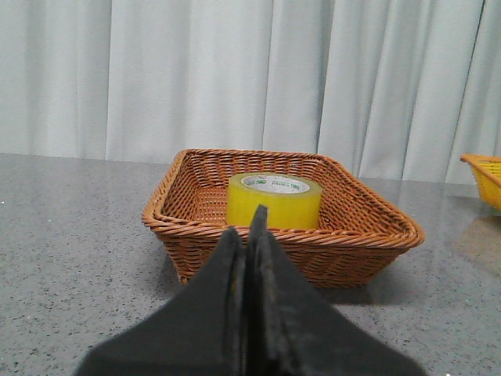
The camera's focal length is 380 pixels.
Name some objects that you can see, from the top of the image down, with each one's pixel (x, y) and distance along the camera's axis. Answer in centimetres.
yellow tape roll: [292, 202], 40.3 cm
brown wicker basket: [359, 233], 31.1 cm

